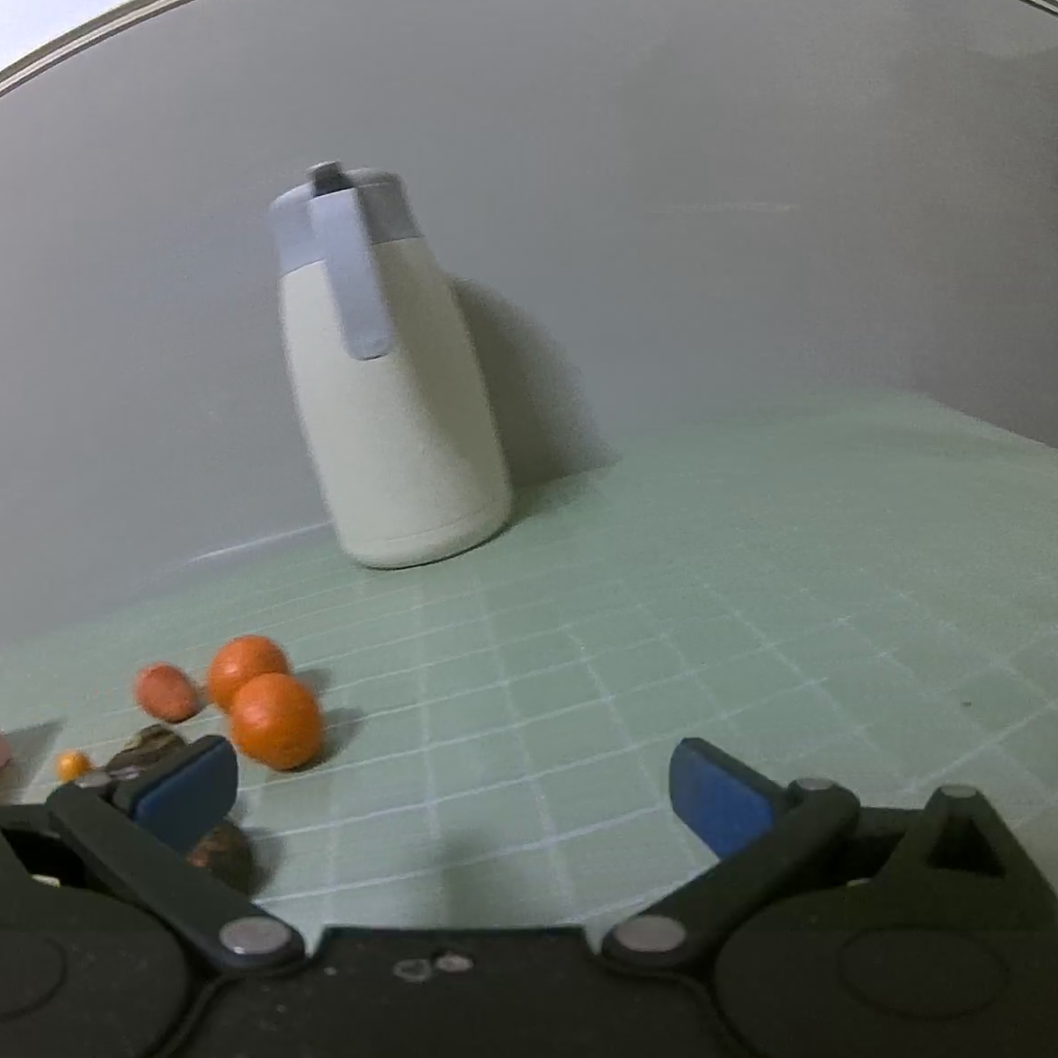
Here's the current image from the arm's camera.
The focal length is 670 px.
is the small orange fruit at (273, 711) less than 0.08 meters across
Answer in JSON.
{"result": true}
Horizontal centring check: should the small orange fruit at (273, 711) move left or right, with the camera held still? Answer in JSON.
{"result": "right"}
